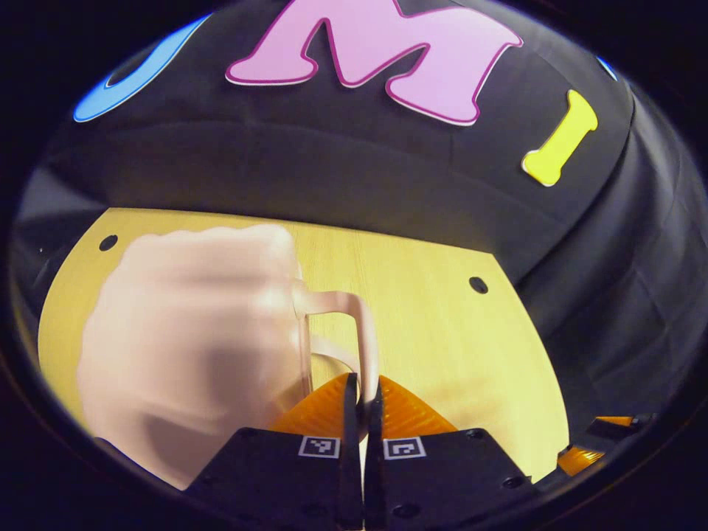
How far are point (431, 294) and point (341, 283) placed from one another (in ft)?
0.640

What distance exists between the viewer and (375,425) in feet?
0.259

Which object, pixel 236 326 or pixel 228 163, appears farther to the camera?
pixel 228 163

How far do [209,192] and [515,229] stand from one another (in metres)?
0.750

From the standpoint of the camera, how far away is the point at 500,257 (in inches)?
25.83

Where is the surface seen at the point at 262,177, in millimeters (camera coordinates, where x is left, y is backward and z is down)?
(166, -374, -179)

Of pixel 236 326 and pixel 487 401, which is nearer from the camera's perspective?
pixel 236 326

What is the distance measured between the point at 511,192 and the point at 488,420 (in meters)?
0.506

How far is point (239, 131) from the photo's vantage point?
282mm

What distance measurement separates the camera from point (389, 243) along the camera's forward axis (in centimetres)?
55.7

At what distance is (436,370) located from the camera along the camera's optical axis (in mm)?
341

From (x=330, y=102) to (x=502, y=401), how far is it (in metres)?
0.628

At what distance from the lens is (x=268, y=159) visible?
34.2cm

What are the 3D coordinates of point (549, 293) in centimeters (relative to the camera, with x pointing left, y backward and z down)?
(-76.5, -69.0, 12.3)

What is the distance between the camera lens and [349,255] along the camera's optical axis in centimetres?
49.1

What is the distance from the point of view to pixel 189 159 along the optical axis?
0.998 feet

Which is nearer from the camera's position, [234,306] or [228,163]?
[234,306]

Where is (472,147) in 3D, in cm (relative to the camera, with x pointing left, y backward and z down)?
(-19.1, -30.6, -22.2)

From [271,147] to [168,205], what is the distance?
30.3 centimetres

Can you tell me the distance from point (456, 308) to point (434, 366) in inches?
6.80

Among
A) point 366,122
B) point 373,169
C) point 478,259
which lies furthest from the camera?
point 478,259

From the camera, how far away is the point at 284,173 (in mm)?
373

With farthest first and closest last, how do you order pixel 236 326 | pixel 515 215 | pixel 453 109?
pixel 515 215 > pixel 453 109 > pixel 236 326
